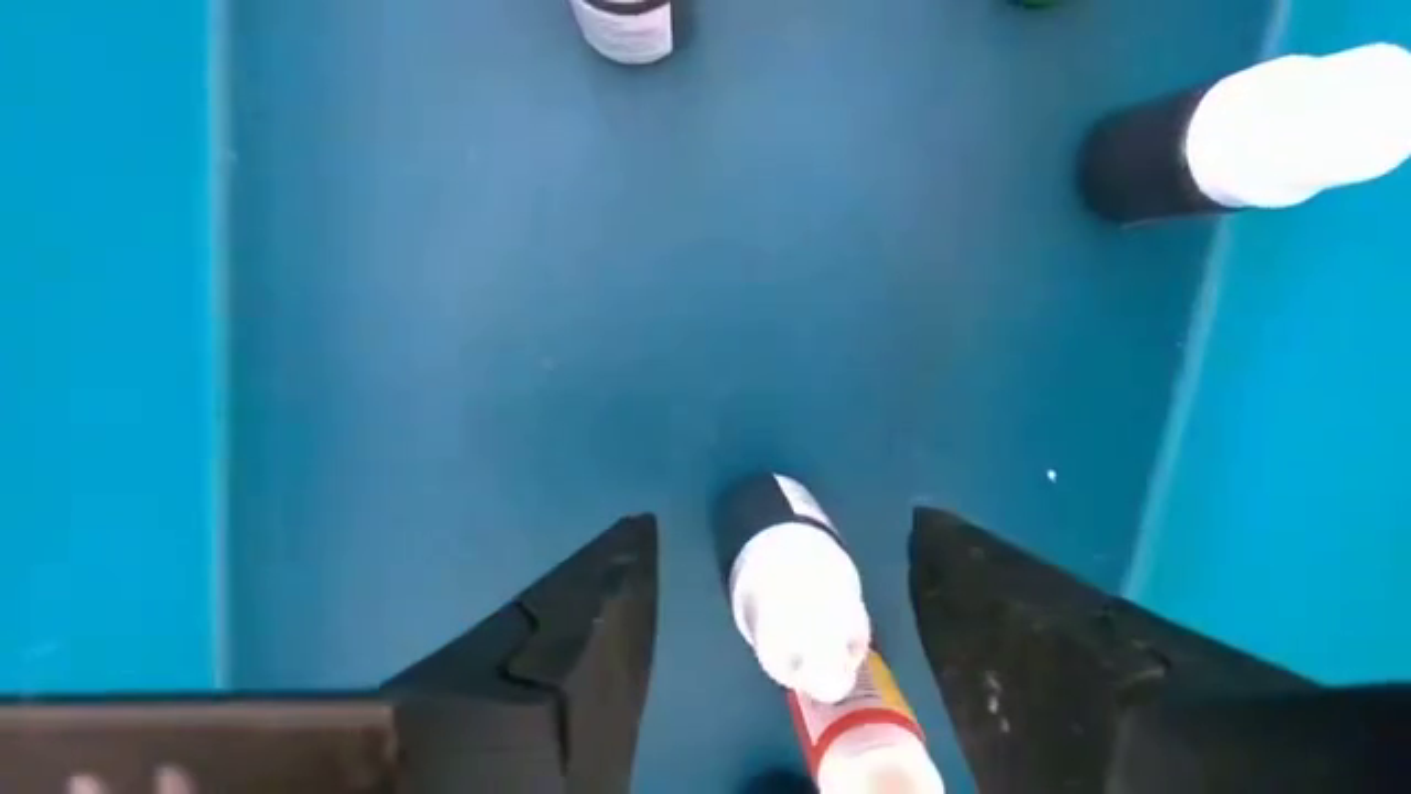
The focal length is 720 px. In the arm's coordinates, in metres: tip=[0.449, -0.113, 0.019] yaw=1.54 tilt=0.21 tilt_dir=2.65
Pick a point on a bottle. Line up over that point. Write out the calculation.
Bottle: pixel (1271, 135)
Spot straight below the gripper: (777, 528)
Error right in the picture ~ 0.052 m
Error up in the picture ~ 0.054 m
Picture right, in the arm's axes = (cos(yaw), sin(yaw)) = (cos(1.54), sin(1.54)) = (0.031, 1.000)
Picture up, in the arm's axes = (-sin(yaw), cos(yaw)) = (-1.000, 0.031)
Move = error right * picture right + error up * picture up = 0.052 * (0.031, 1.000) + 0.054 * (-1.000, 0.031) = (-0.052, 0.054) m
New position = tip + move = (0.449, -0.113) + (-0.052, 0.054) = (0.397, -0.059) m
Distance to move = sqrt((-0.052)**2 + 0.054**2) = 0.075 m
Already lined up (within 0.02 m)? 0.075 >= 0.02, so no
